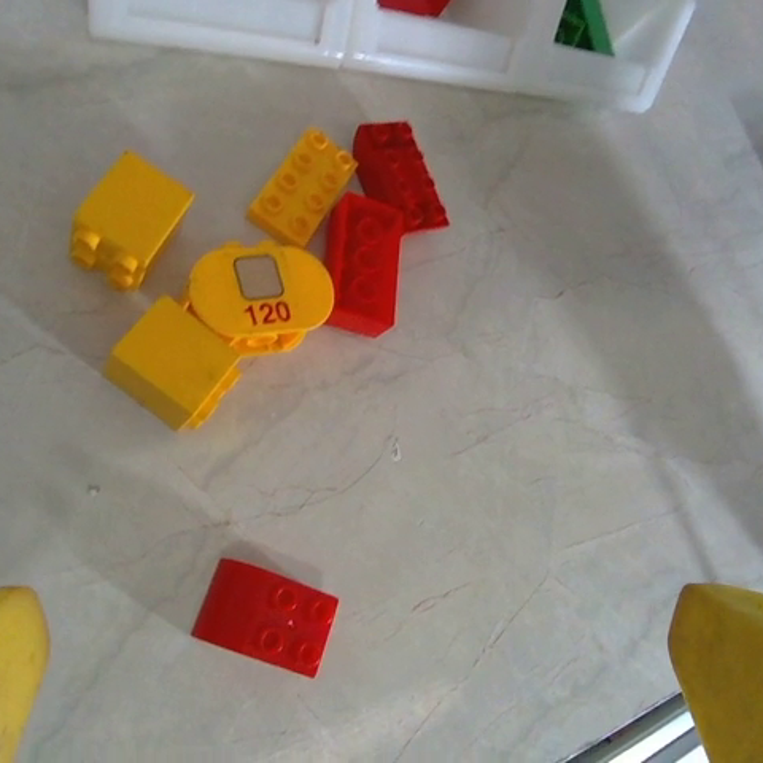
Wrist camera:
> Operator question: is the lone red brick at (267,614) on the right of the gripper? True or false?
False
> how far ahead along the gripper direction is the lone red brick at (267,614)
4.3 in
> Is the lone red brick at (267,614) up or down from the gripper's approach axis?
Down
